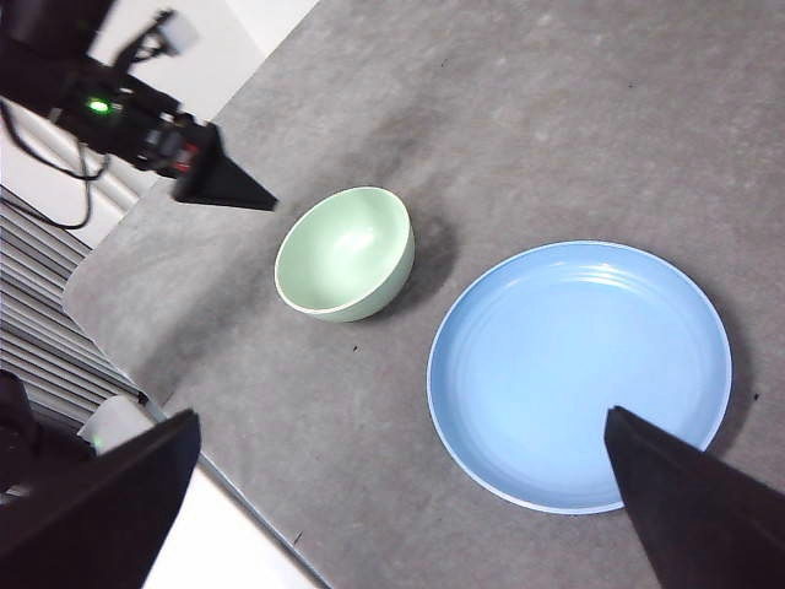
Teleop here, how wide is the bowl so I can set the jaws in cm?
13.3 cm
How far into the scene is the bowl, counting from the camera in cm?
55.1 cm
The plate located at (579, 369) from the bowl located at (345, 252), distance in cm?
26.1 cm
